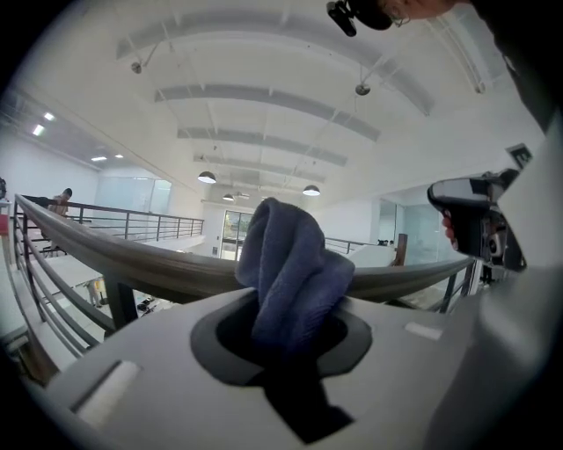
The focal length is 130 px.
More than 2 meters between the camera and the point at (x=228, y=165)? yes
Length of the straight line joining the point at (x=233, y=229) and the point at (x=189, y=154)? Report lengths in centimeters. ~386.6 centimeters
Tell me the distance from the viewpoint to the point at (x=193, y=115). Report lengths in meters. ~2.134 meters
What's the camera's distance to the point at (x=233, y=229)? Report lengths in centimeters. ~636.6 centimeters
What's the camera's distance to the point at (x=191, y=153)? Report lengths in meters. ~3.582 meters
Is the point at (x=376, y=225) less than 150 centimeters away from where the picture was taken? no
